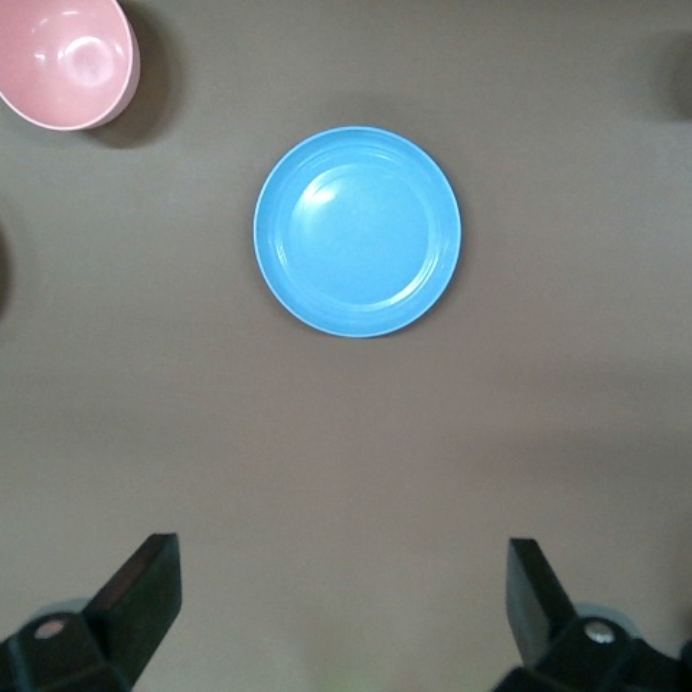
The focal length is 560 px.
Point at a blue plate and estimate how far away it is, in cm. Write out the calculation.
Position in the image: (358, 229)
Opposite edges: (357, 127), (357, 336)
Size in pixels = 336 - 127 = 209 px
Real size ≈ 20.0 cm
Distance = focal length · real size / size in pixels = 560 · 20.0 / 209 = 53.6 cm
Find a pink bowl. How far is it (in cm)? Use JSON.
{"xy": [59, 58], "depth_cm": 52.4}
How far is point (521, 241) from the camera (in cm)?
55.1
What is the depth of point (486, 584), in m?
0.623
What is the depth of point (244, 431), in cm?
60.1
